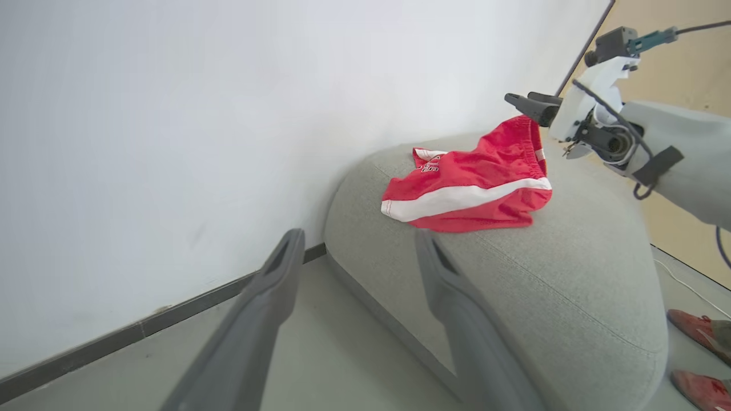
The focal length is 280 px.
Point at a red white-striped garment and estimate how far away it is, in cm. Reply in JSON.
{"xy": [476, 190], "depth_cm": 40.6}
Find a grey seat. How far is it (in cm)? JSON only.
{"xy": [562, 273], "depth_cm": 37.7}
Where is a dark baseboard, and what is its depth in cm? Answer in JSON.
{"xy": [186, 309], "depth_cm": 51.3}
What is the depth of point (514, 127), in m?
0.45
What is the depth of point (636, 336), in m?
0.34
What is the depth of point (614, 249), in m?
0.43
